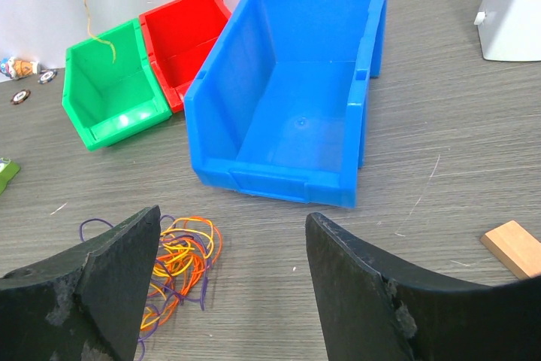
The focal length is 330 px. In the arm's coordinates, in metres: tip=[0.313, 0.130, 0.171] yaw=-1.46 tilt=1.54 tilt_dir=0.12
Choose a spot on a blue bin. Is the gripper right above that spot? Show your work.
Blue bin: at (276, 99)
Where the gripper would land: (290, 312)
Offset right in the image ≈ 0.009 m (measured in the arm's xy plane; from this camera angle, the point appears left of the landing spot)
Offset up in the image ≈ 0.256 m
Image right, in the arm's axes = (cos(yaw), sin(yaw)) = (cos(-1.46), sin(-1.46)) = (0.111, -0.994)
Image up, in the arm's axes = (-sin(yaw), cos(yaw)) = (0.994, 0.111)
Move = offset right × image right + offset up × image up = 0.009 × (0.111, -0.994) + 0.256 × (0.994, 0.111) = (0.255, 0.019) m
Target = tip + move = (0.313, 0.130) + (0.255, 0.019) = (0.568, 0.149) m
Length of the move = √(0.255² + 0.019²) = 0.256 m
Lined up (within 0.02 m)? 0.256 ≥ 0.02, so no
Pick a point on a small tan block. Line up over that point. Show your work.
Small tan block: at (515, 247)
Where the gripper would land: (290, 312)
Offset right in the image ≈ 0.172 m
Offset up in the image ≈ 0.029 m
Image right, in the arm's axes = (cos(yaw), sin(yaw)) = (cos(-1.46), sin(-1.46)) = (0.111, -0.994)
Image up, in the arm's axes = (-sin(yaw), cos(yaw)) = (0.994, 0.111)
Move = offset right × image right + offset up × image up = 0.172 × (0.111, -0.994) + 0.029 × (0.994, 0.111) = (0.048, -0.168) m
Target = tip + move = (0.313, 0.130) + (0.048, -0.168) = (0.361, -0.038) m
Length of the move = √(0.048² + (-0.168)²) = 0.175 m
Already lined up (within 0.02 m)? 0.175 ≥ 0.02, so no
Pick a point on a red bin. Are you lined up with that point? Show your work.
Red bin: at (181, 26)
Where the gripper would land: (290, 312)
Offset right in the image ≈ -0.118 m
Offset up in the image ≈ 0.418 m
Image right, in the arm's axes = (cos(yaw), sin(yaw)) = (cos(-1.46), sin(-1.46)) = (0.111, -0.994)
Image up, in the arm's axes = (-sin(yaw), cos(yaw)) = (0.994, 0.111)
Move = offset right × image right + offset up × image up = -0.118 × (0.111, -0.994) + 0.418 × (0.994, 0.111) = (0.402, 0.164) m
Target = tip + move = (0.313, 0.130) + (0.402, 0.164) = (0.715, 0.294) m
Length of the move = √(0.402² + 0.164²) = 0.434 m
Lined up (within 0.02 m)? 0.434 ≥ 0.02, so no
